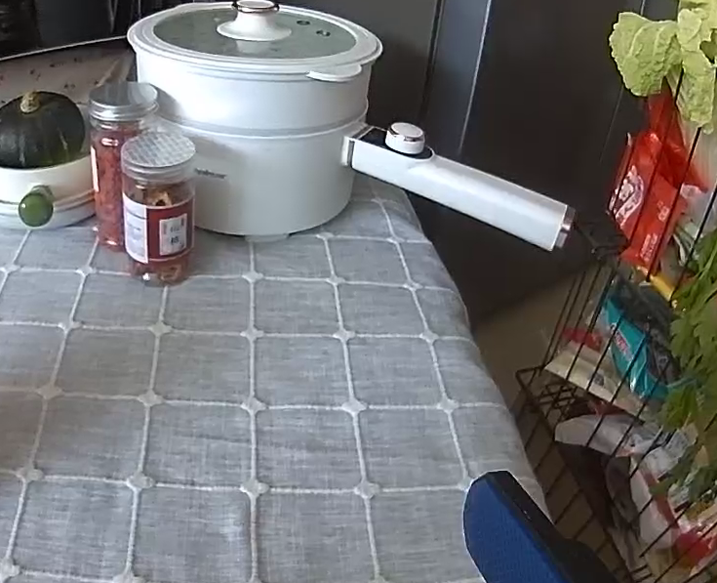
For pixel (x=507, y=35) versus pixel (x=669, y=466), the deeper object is pixel (x=507, y=35).
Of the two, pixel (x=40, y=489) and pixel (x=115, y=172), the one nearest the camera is pixel (x=40, y=489).
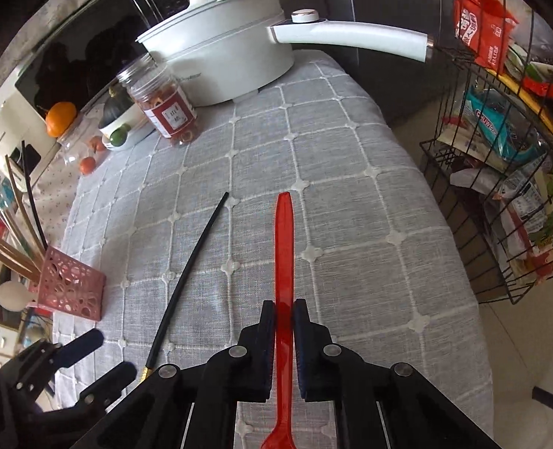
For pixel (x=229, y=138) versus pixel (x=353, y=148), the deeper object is pixel (x=229, y=138).
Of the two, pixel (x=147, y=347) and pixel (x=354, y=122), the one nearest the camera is pixel (x=147, y=347).
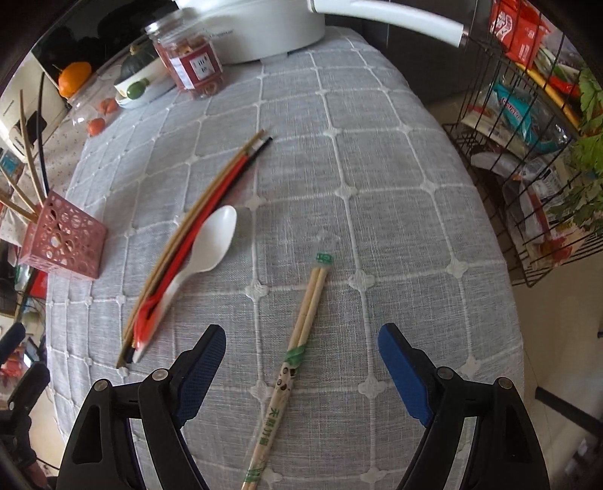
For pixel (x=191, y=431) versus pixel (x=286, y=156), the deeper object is pixel (x=286, y=156).
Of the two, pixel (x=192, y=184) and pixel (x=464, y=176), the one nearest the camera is pixel (x=464, y=176).
